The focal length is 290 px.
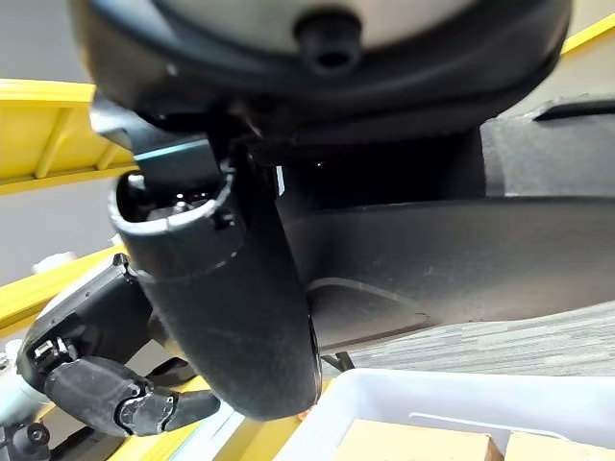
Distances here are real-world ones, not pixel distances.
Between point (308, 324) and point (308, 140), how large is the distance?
0.190 ft

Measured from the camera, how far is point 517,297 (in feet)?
0.433

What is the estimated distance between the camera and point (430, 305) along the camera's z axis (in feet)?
0.442

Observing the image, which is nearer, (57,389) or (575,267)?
(575,267)

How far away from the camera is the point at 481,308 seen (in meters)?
0.136

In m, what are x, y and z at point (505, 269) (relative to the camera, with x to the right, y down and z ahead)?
(0.085, 0.013, 0.123)

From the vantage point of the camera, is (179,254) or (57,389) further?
(57,389)

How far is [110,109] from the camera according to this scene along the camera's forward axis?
6.5cm

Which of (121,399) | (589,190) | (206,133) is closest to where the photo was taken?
(206,133)

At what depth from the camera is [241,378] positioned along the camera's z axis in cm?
9.3

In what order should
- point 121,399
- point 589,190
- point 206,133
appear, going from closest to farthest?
1. point 206,133
2. point 589,190
3. point 121,399

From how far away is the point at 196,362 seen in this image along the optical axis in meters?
0.089

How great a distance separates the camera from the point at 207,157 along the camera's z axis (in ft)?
0.208

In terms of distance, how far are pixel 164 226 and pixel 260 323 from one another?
39 mm

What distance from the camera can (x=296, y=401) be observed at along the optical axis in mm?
102

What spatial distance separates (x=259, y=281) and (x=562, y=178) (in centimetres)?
11.5

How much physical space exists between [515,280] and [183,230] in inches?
5.33

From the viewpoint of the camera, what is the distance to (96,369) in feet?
0.667

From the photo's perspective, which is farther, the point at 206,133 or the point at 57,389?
the point at 57,389

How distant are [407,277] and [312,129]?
85mm

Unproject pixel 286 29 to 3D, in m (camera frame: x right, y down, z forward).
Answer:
(-0.004, -0.037, 0.051)

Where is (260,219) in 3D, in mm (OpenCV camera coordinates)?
(-12, -5, 76)

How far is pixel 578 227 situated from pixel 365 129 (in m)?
0.101
